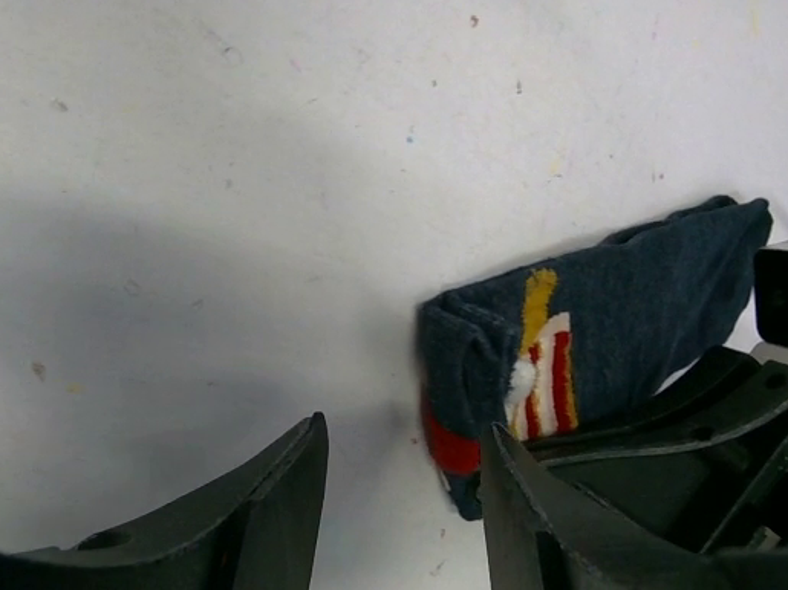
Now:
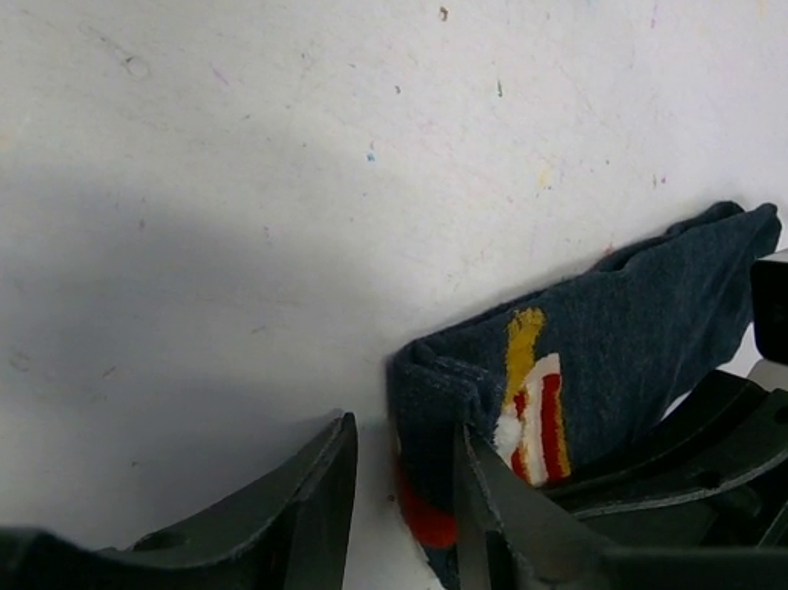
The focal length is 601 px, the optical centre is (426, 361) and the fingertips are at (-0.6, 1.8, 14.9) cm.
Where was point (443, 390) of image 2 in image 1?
[467, 335]
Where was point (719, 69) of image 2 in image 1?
[715, 78]
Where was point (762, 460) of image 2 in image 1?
[751, 419]
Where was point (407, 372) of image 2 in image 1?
[436, 316]
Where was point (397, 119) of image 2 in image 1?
[432, 109]
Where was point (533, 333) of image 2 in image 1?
[547, 292]
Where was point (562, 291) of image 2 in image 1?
[573, 257]
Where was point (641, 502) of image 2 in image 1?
[641, 449]
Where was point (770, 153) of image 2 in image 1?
[762, 155]
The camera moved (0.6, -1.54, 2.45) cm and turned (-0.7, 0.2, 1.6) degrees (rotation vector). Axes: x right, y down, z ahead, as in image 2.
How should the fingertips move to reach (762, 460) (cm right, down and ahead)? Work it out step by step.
Same point in image 1: (751, 419)
Lens distortion: small
Without the rotation = (751, 419) rotated by (0.7, -0.2, -1.6) degrees = (749, 402)
Disparity in y = 402 − 460 = -58 px
Pixels from centre = 402 − 361 = 41 px
Depth = (focal length × move down − pixels from centre × move ahead) / disparity = (601 × (-1.54) − 41 × 2.45) / (-58) = (-925.54 − 100.45) / (-58) = -1025.99 / (-58) = 17.7 cm
Right of the camera ≈ 10.0 cm
Down from the camera ≈ 3.0 cm
Offset = (right, down, depth) − fingertips = (10.0, 3.0, 17.7) − (-0.6, 1.8, 14.9) = (10.6, 1.2, 2.8) cm
Between the fingers? no
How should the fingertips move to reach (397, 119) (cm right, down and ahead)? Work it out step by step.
Same point in image 1: (432, 109)
Lens distortion: small
Without the rotation = (432, 109) rotated by (0.7, -0.2, -1.6) degrees = (423, 100)
Disparity in x = 423 − 397 = 26 px
Pixels from centre = 423 − 426 = -3 px
Depth = (focal length × move right − pixels from centre × move ahead) / disparity = (601 × 0.6 − (-3) × 2.45) / 26 = (360.6 − (-7.35)) / 26 = 367.95 / 26 = 14.2 cm
Right of the camera = (x − centre x) × depth / focal length = (397 − 426) × 14.2 / 601 = -0.7 cm
Down from the camera = (y − centre y) × depth / focal length = (119 − 361) × 14.2 / 601 = -5.7 cm
Offset = (right, down, depth) − fingertips = (-0.7, -5.7, 14.2) − (-0.6, 1.8, 14.9) = (-0.1, -7.5, -0.7) cm
Between the fingers? no
